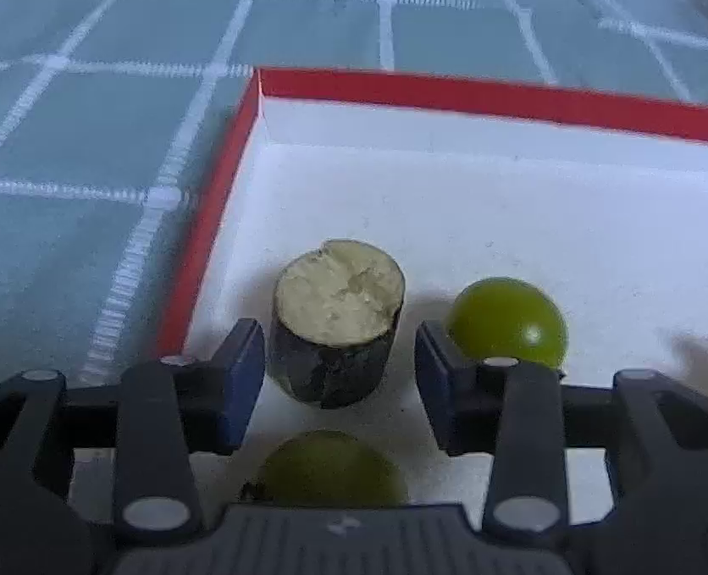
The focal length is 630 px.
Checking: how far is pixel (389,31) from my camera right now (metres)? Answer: about 0.344 metres
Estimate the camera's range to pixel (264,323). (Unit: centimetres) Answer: about 19.4 centimetres
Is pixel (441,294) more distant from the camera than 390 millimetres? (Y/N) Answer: N
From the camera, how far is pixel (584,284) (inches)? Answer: about 8.4 inches
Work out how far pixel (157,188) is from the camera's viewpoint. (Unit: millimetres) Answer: about 235 millimetres
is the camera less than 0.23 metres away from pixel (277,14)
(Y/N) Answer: N
